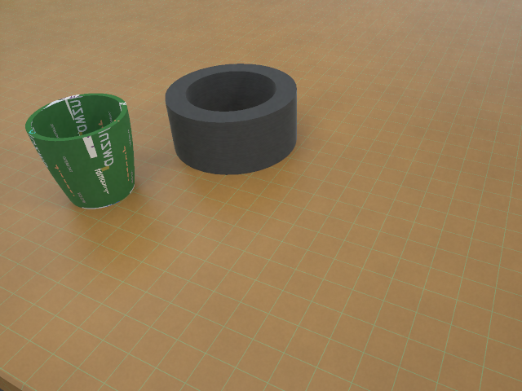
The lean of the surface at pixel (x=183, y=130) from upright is 0 degrees.
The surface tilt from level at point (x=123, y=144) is 84 degrees.
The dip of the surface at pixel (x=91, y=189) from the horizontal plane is 80 degrees.
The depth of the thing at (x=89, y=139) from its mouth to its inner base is 6.2 centimetres.
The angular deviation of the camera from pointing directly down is 51 degrees.
